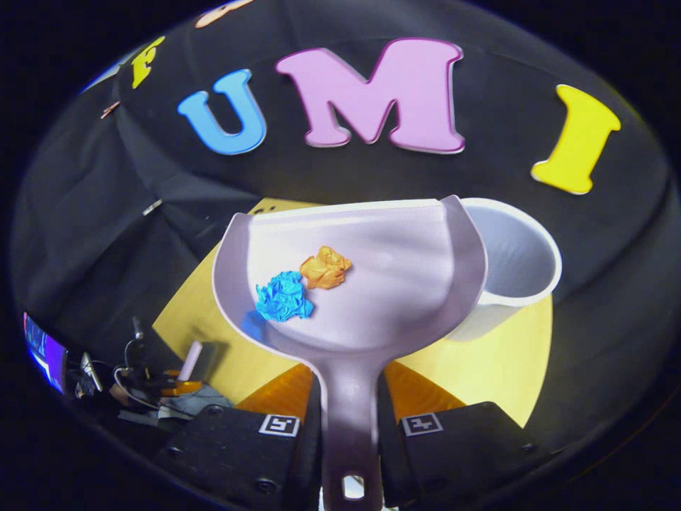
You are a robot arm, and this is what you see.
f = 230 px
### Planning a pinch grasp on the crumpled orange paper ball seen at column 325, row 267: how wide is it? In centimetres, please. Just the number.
4.0

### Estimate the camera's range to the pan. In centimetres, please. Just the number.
17.2

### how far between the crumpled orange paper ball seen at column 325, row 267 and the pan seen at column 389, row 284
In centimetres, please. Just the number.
5.1

